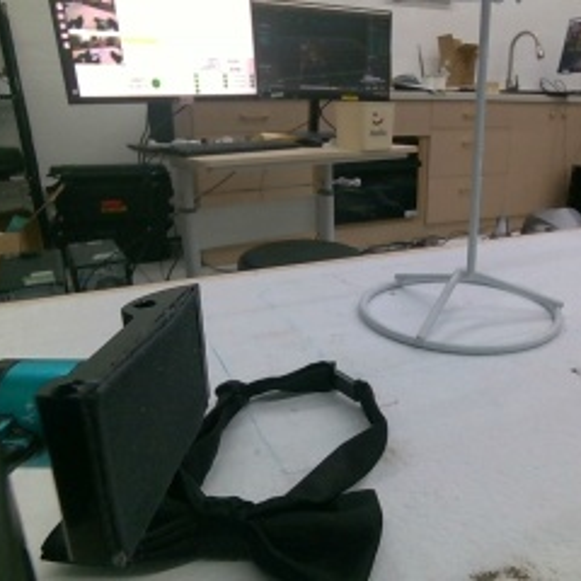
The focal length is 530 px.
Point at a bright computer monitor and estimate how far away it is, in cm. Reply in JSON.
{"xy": [148, 52], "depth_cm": 150.3}
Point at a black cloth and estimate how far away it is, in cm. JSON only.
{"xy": [306, 533], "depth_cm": 15.6}
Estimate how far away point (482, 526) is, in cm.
17.3
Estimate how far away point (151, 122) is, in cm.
166.6
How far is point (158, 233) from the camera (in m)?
2.557
